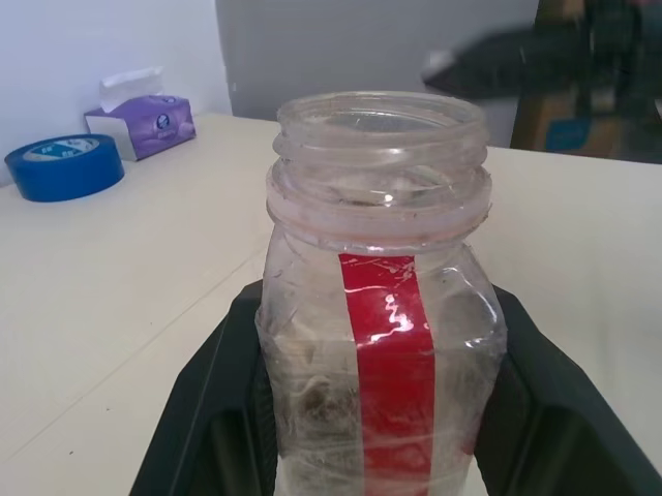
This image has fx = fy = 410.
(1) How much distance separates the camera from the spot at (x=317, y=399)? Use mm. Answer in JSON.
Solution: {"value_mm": 64}
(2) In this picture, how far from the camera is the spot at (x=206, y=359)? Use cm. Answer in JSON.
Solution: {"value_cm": 6.6}
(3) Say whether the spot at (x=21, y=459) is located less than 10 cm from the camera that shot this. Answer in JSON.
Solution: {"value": false}
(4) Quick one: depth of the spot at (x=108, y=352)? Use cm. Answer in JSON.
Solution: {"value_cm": 26.7}
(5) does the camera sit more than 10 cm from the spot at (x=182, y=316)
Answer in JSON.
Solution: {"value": true}
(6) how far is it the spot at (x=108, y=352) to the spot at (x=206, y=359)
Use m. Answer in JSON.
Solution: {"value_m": 0.243}
